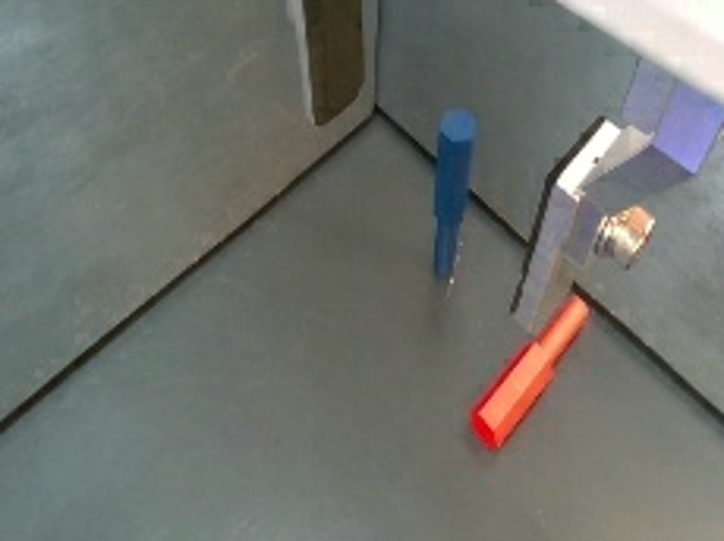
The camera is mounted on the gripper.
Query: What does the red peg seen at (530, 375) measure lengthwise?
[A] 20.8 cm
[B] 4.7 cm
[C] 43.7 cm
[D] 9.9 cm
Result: D
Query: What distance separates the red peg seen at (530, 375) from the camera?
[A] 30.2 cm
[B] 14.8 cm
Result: A
